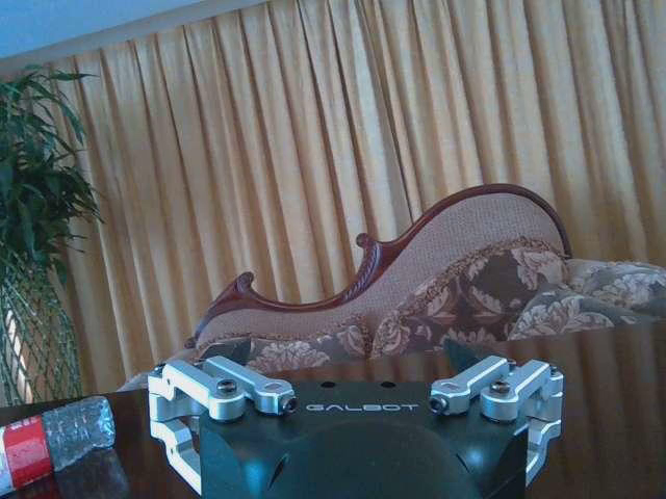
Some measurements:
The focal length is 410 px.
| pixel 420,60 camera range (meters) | 2.21 |
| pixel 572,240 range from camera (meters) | 2.13 |
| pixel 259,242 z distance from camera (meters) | 2.37 |
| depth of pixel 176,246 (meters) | 2.46 |
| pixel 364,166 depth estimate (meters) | 2.23 |
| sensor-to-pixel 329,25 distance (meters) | 2.21 |
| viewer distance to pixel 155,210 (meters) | 2.45 |
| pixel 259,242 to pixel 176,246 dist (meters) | 0.52 |
